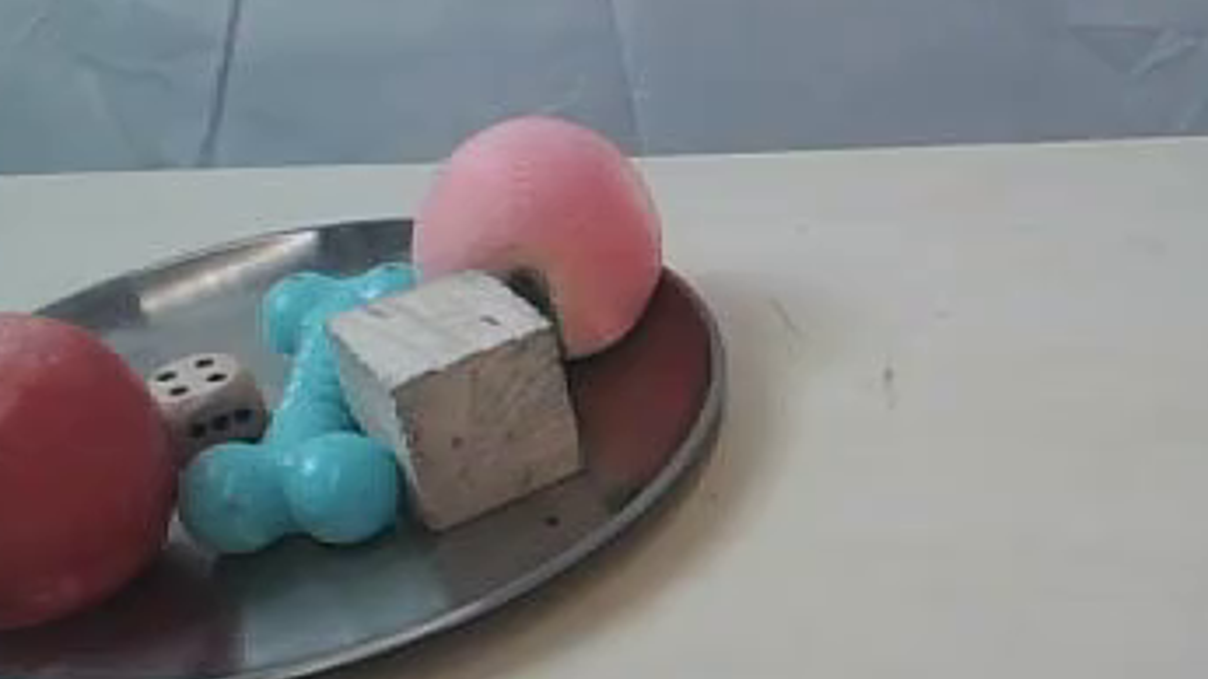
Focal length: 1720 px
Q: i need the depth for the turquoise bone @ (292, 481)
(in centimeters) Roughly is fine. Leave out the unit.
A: 48
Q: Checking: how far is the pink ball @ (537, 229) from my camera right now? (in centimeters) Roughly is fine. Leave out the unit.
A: 53
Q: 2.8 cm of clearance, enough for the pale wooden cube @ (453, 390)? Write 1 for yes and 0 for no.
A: 0
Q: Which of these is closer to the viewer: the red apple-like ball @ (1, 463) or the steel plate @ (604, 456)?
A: red apple-like ball
